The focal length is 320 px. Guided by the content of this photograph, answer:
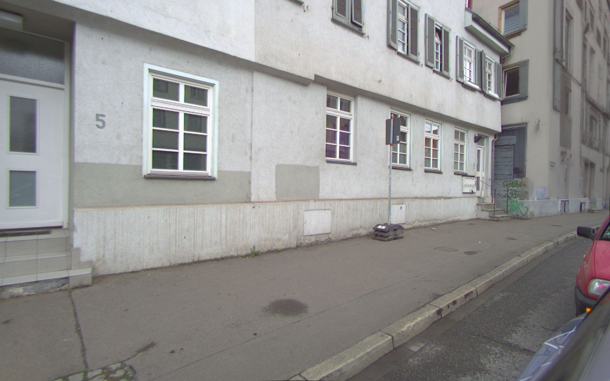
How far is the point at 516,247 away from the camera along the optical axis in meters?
7.01

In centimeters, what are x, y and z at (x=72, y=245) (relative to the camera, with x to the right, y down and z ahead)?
(-307, 76, 424)

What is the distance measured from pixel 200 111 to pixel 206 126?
0.85 feet

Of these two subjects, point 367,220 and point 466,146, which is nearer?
point 367,220

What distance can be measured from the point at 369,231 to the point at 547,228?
20.7 feet

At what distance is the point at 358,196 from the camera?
8.06 metres

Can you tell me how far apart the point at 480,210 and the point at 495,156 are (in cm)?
339

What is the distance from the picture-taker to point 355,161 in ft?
26.3

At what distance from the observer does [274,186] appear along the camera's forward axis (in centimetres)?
638

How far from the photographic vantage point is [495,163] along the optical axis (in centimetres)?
1358

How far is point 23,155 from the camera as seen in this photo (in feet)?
15.3

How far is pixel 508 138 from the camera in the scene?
1397 centimetres

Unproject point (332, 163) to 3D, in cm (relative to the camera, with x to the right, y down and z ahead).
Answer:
(73, -54, 742)

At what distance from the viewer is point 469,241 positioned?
7.55 m

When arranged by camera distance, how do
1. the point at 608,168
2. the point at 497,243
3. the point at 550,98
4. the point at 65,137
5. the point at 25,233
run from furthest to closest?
the point at 608,168 > the point at 550,98 > the point at 497,243 > the point at 65,137 > the point at 25,233

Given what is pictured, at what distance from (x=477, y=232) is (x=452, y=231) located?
2.40 feet

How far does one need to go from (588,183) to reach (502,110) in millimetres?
7195

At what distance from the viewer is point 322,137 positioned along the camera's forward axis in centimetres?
722

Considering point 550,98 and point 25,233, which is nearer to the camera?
point 25,233

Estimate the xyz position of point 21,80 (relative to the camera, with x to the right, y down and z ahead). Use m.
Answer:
(-4.08, -1.50, 4.61)

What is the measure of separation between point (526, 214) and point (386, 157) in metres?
8.65

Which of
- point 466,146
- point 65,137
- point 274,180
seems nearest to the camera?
point 65,137

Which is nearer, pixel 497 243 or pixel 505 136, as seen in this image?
pixel 497 243
